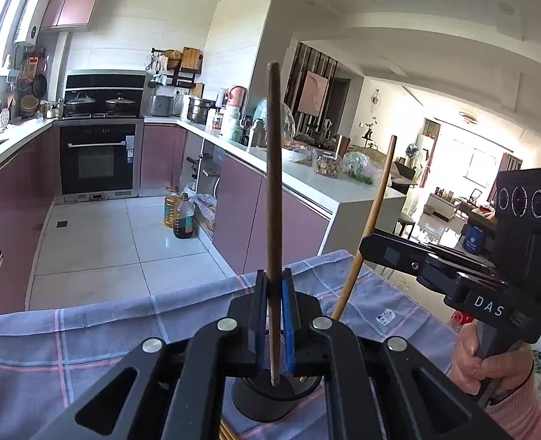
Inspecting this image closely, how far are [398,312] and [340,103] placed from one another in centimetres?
428.0

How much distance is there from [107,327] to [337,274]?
512 millimetres

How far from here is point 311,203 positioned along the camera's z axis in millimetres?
845

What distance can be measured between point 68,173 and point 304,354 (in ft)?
8.15

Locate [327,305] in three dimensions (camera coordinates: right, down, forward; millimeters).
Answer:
(119, 180, 478)

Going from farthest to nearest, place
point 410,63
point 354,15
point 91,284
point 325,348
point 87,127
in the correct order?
point 410,63 > point 354,15 > point 87,127 > point 91,284 > point 325,348

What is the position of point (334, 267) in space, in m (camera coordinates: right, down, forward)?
(0.165, 0.122, 0.604)

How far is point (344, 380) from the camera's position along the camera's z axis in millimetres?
54

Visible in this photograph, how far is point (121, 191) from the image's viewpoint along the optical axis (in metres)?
2.06

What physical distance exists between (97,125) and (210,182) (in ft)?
4.02

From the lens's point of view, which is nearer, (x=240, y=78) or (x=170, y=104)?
(x=240, y=78)

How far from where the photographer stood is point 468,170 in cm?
414.3

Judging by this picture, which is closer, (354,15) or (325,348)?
(325,348)

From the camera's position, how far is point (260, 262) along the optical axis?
1.16 metres

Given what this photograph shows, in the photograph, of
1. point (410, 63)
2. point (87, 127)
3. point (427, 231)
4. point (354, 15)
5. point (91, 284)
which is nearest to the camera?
point (91, 284)

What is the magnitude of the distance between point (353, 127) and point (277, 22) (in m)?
3.20

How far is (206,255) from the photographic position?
1722 millimetres

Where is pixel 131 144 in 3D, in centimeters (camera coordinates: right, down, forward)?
(-128.9, -68.6, 191.0)

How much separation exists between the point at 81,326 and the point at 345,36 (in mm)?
3346

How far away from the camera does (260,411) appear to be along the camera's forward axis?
215mm

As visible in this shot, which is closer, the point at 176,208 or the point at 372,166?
the point at 372,166

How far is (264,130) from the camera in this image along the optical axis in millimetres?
1377

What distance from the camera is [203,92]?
7.618 ft
